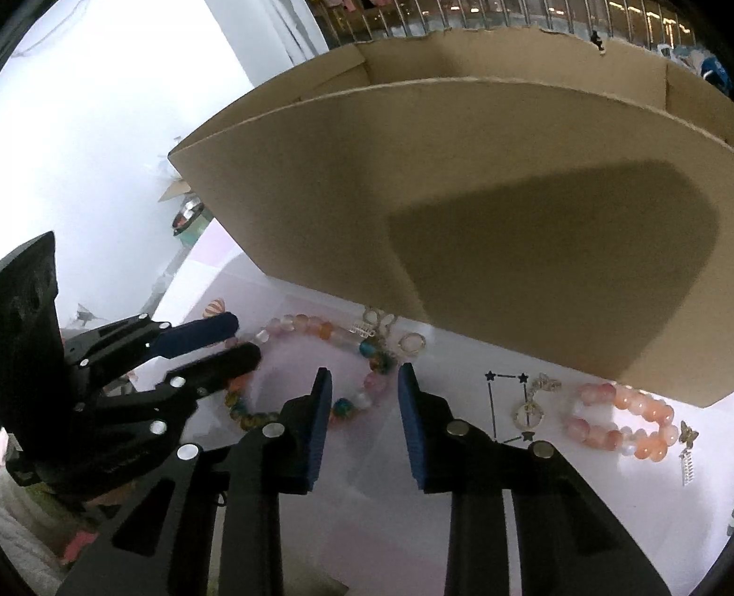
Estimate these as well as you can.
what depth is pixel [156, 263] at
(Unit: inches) about 48 in
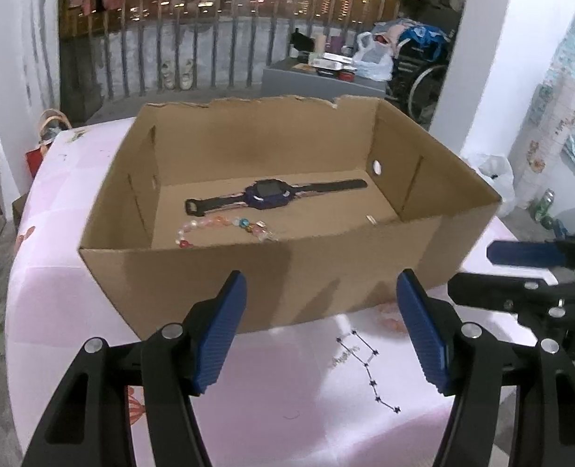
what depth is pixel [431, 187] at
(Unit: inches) about 11 in
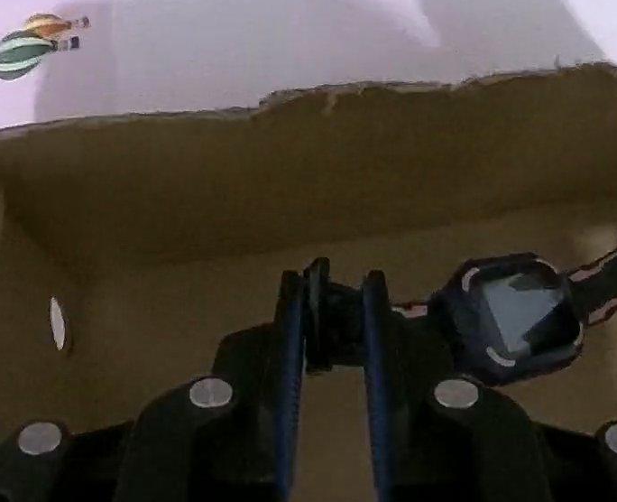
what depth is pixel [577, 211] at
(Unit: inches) about 9 in
